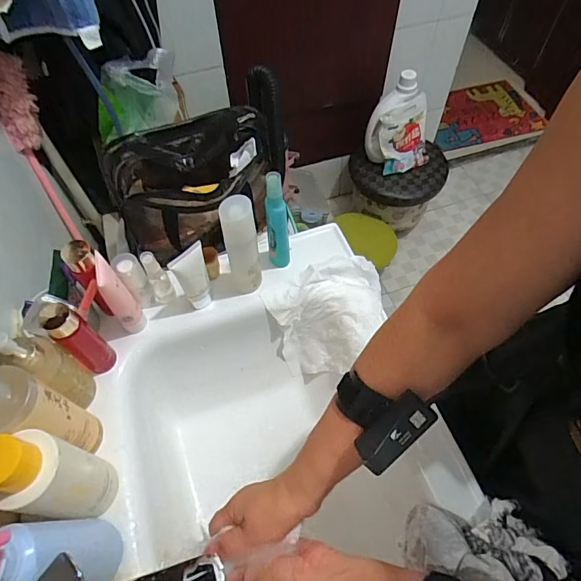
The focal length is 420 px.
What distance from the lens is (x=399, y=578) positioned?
35.5 cm

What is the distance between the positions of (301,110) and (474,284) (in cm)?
111.7

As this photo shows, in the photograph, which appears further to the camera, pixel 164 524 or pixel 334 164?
pixel 334 164

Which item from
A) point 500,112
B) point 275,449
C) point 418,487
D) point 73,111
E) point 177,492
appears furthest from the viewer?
point 500,112

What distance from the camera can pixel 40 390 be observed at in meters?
0.420

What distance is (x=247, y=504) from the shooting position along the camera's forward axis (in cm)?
42.1

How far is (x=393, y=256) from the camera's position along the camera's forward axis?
1.585 metres

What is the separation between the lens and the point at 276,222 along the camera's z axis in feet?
1.914

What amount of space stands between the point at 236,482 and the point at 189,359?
20.5 cm

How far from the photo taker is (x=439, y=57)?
4.389 ft

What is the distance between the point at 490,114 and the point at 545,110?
26.8cm

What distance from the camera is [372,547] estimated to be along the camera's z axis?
1.633ft

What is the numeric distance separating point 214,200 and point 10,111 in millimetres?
468

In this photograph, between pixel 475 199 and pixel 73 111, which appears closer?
pixel 73 111

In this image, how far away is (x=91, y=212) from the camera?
1.100 meters

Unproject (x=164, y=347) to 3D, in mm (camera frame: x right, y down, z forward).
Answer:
(-187, 85, 627)

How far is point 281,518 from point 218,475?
268 mm

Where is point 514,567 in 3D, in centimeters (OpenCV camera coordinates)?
(21.3, 26.4, 40.4)

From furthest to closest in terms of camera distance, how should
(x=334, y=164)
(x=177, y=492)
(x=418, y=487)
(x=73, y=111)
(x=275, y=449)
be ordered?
1. (x=334, y=164)
2. (x=73, y=111)
3. (x=275, y=449)
4. (x=177, y=492)
5. (x=418, y=487)

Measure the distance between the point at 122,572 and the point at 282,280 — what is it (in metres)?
0.412

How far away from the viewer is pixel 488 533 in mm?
446

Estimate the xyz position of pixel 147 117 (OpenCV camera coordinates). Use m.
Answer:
(-0.322, -0.391, 0.957)

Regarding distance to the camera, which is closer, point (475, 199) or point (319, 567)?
point (319, 567)
